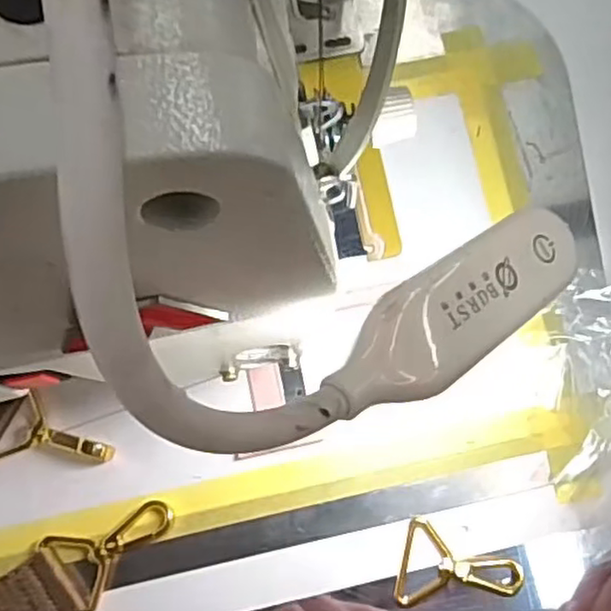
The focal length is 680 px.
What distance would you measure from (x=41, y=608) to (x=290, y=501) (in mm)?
125

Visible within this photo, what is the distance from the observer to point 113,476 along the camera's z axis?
1.188 ft

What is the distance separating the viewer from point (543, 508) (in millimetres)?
330

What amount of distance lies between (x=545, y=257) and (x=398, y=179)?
0.188 metres

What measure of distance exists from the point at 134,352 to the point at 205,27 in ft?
0.213

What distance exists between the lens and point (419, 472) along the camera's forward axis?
0.343 meters

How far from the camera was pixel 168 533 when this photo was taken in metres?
0.351

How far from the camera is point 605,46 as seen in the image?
1.301 ft

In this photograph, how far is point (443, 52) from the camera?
403 mm

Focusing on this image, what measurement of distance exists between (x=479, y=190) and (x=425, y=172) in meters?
0.032

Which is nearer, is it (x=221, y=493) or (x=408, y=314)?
(x=408, y=314)

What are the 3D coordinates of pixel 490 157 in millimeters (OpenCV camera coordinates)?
(107, -83, 381)

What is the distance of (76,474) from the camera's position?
14.36 inches

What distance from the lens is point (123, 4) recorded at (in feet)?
0.407

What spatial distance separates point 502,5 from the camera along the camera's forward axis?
40.8 centimetres

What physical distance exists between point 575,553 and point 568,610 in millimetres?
31

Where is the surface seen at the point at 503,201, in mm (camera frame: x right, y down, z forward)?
(112, -57, 370)

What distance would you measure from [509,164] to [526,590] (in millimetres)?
241

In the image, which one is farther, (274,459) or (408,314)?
(274,459)

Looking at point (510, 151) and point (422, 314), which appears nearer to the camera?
point (422, 314)

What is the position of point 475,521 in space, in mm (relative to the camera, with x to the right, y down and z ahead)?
(88, 111, 333)
